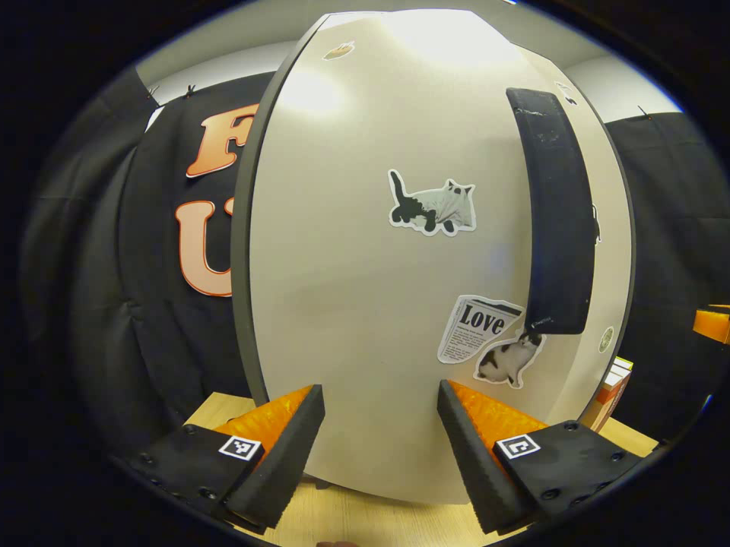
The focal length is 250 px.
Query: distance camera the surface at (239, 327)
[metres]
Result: About 0.165m from the camera.
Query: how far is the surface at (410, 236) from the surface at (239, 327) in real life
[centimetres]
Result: Approximately 14.4cm.
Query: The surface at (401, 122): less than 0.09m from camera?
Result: No.
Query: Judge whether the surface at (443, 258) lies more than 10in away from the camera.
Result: No.
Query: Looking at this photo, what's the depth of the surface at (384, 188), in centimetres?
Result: 14.5cm from the camera.
